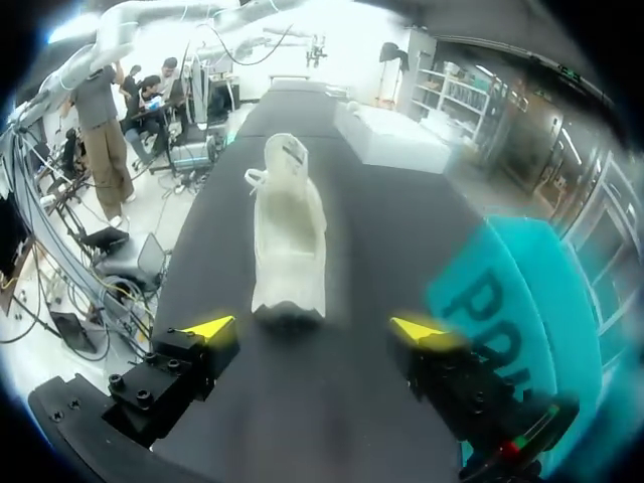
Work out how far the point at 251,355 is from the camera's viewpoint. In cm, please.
21.4 cm.

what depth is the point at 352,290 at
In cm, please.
About 28.5 cm.

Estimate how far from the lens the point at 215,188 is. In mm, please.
Depth: 412 mm.

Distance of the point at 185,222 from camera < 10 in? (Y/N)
N

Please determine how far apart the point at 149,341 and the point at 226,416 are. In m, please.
They're about 0.902 m apart.

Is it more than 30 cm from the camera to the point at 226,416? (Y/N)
N

